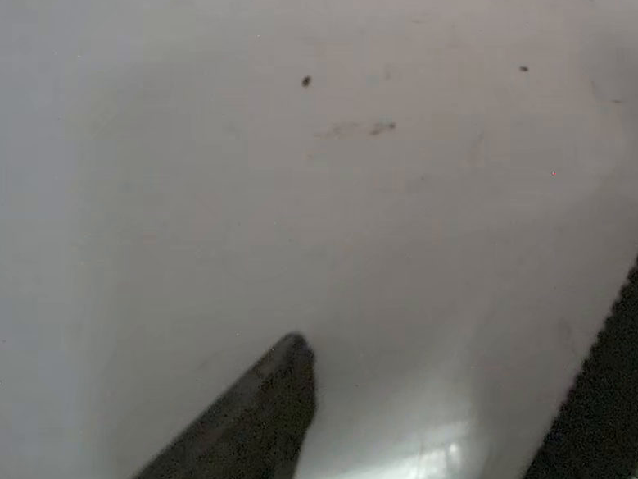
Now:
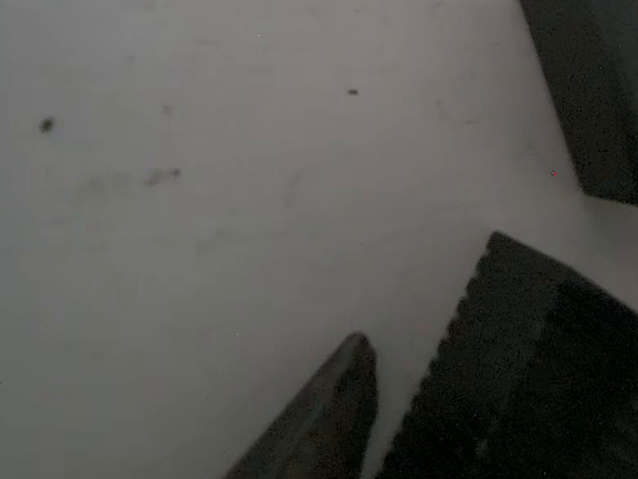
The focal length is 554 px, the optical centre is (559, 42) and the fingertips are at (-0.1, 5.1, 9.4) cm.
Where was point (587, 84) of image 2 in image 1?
out of view
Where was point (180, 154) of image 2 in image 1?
[395, 112]
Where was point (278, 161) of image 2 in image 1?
[465, 124]
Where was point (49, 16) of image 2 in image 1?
out of view
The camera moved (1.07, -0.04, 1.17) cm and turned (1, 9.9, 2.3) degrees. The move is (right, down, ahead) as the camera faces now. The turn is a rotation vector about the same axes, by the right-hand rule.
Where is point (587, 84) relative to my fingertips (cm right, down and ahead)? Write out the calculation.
Same point in image 1: out of view, so can't triangulate
Depth: about 10.9 cm
Right of the camera = (x - centre x) * depth / focal length = (587 - 559) * 10.9 / 554 = 0.6 cm
Down from the camera = (y - centre y) * depth / focal length = (84 - 42) * 10.9 / 554 = 0.8 cm
Offset = (right, down, depth) - fingertips = (0.6, 0.8, 10.9) - (-0.1, 5.1, 9.4) = (0.7, -4.3, 1.5) cm
Between the fingers? no
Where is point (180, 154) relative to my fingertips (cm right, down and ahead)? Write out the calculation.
Same point in image 1: (395, 112)
Lens distortion: small
Without the rotation = (395, 112) rotated by (-1, -9.9, -2.3) degrees = (287, 136)
Disparity in x = 287 - 180 = 107 px
Pixels from centre = 287 - 559 = -272 px
Depth = (focal length * move right - pixels from centre * move ahead) / disparity = (554 * 1.07 - (-272) * 1.17) / 107 = (592.78 - (-318.24)) / 107 = 911.02 / 107 = 8.5 cm
Right of the camera = (x - centre x) * depth / focal length = (180 - 559) * 8.5 / 554 = -5.8 cm
Down from the camera = (y - centre y) * depth / focal length = (154 - 42) * 8.5 / 554 = 1.7 cm
Offset = (right, down, depth) - fingertips = (-5.8, 1.7, 8.5) - (-0.1, 5.1, 9.4) = (-5.7, -3.4, -0.9) cm
Between the fingers? no
